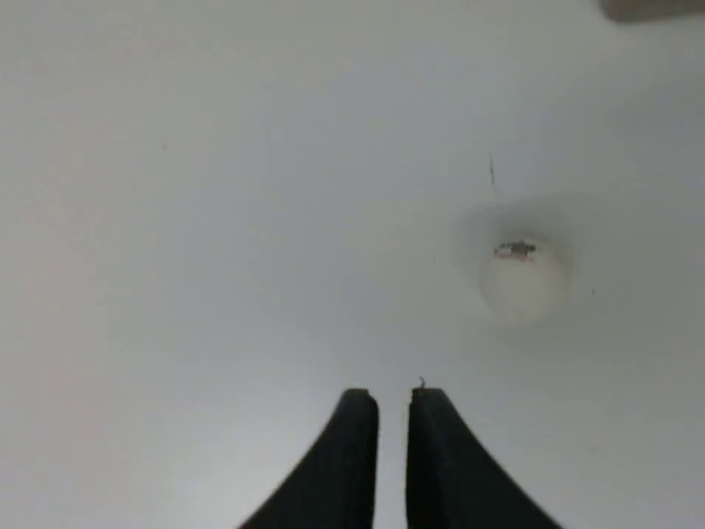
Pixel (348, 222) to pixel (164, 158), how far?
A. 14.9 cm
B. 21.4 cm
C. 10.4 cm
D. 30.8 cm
C. 10.4 cm
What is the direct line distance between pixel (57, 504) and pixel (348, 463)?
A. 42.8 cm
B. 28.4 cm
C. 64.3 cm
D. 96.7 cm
B. 28.4 cm
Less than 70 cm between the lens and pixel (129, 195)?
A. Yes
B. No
A. Yes
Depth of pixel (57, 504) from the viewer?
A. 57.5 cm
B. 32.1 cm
B. 32.1 cm
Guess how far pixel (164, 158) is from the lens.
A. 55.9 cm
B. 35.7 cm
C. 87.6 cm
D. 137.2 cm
B. 35.7 cm
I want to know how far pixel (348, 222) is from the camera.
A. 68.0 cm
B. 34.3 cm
B. 34.3 cm
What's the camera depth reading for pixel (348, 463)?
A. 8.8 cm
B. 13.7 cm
A. 8.8 cm
